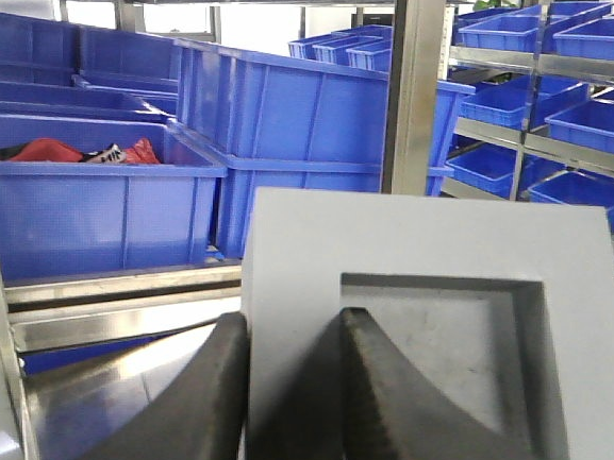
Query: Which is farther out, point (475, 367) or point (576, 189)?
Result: Probably point (576, 189).
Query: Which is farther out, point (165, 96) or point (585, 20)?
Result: Probably point (585, 20).
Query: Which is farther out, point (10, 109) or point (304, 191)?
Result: Probably point (10, 109).
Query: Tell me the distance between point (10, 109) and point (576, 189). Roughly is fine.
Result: They're about 283 centimetres apart.
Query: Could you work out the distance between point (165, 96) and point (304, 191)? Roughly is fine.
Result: It's about 137 centimetres.
